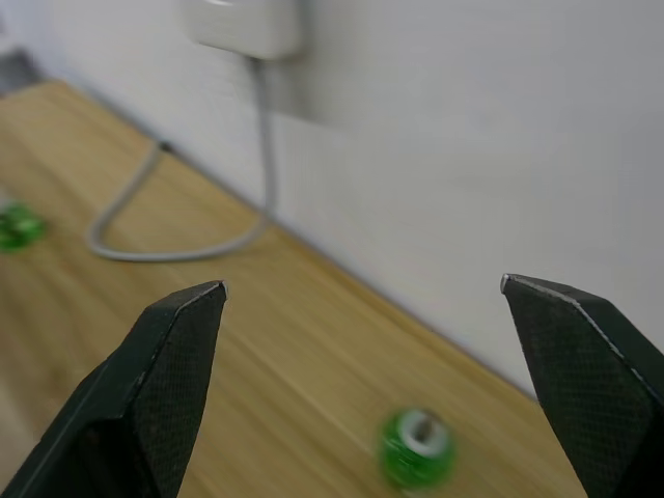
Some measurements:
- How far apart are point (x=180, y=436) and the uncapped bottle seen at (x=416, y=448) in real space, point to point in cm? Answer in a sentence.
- My estimate is 17.5 centimeters.
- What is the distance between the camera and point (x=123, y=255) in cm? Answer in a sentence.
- The camera is 35.5 centimeters from point (x=123, y=255).
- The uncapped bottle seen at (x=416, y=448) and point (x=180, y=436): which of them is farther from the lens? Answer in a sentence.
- That's the uncapped bottle seen at (x=416, y=448).
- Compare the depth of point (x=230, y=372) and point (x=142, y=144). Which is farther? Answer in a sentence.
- The more distant is point (x=142, y=144).
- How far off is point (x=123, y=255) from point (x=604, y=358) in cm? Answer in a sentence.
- I'd say 36.8 centimeters.
